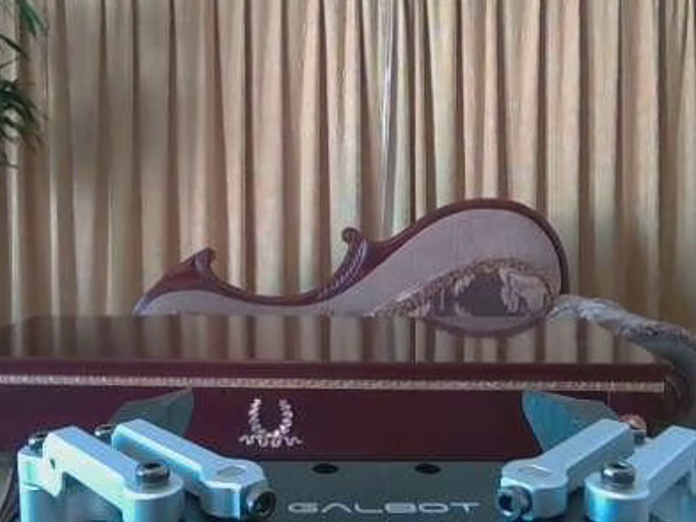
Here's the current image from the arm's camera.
Q1. What's the depth to the table seen at (279,382)? Tell me briefly.
A1. Roughly 1.07 m from the viewpoint.

Q2. How far is the table seen at (279,382) away from point (487,240)? Tell me briefly.
A2. 1.66 m or so.

Q3. What is the distance between point (446,263) and point (471,25), measured point to point? Tell me briefly.
A3. Straight line: 1.25 m.

Q4. what is distance of point (139,233) to the camera
Tell me briefly.
A4. Close to 3.25 m.

Q5. Estimate depth: point (446,263). Tell me briefly.
A5. About 2.57 m.

